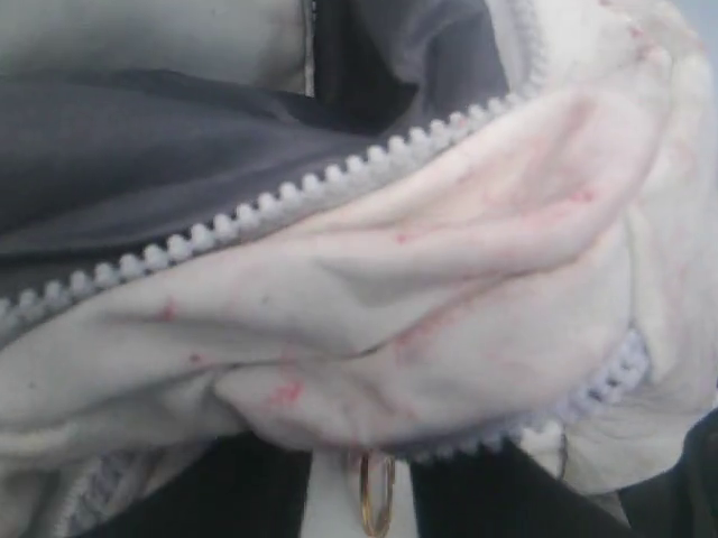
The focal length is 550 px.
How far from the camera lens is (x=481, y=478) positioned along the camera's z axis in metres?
0.074

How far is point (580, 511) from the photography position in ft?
0.218

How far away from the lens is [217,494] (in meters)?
0.067

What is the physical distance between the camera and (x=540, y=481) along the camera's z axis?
0.073 metres

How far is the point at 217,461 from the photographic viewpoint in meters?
0.075

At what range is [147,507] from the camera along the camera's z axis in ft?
0.210

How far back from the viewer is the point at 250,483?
71 millimetres

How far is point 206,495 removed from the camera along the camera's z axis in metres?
0.067

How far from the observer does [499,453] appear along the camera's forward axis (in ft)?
0.262
